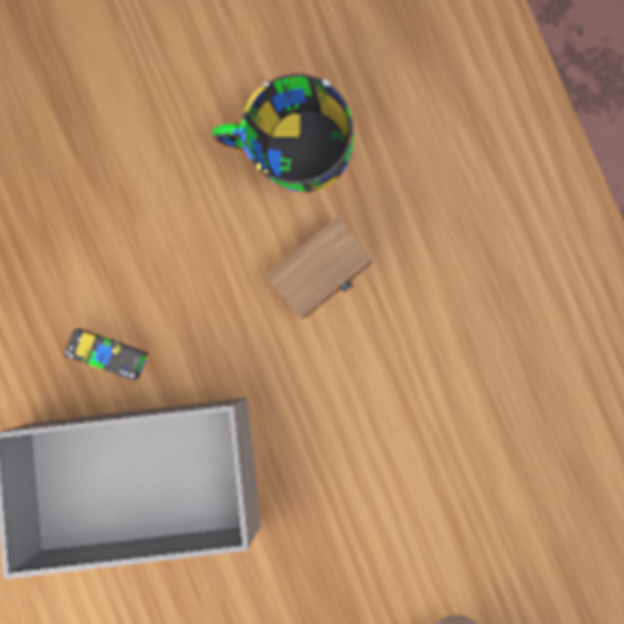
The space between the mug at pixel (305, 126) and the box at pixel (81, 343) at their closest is 180 mm.
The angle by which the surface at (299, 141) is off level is 0 deg.
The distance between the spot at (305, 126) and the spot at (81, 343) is 263 mm.
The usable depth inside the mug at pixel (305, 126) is 73 mm.
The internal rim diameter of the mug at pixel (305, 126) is 81 mm.
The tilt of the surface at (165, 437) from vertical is 90 deg.
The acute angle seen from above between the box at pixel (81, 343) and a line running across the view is 19 deg.
